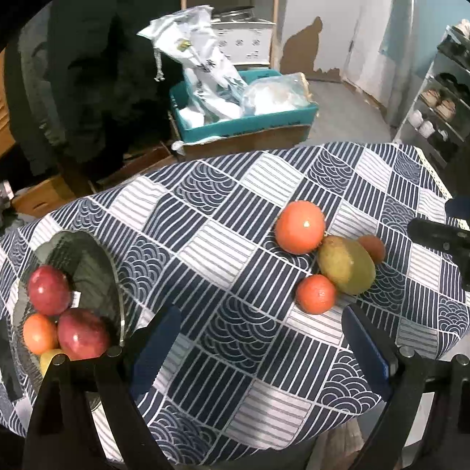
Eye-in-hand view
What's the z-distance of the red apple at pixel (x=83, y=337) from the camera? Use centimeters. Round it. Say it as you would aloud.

sixteen centimetres

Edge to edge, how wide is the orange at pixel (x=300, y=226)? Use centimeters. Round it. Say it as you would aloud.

six centimetres

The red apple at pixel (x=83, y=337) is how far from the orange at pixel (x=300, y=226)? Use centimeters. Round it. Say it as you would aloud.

twenty-seven centimetres

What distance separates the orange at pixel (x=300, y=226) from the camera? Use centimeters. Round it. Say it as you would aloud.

twenty-four centimetres

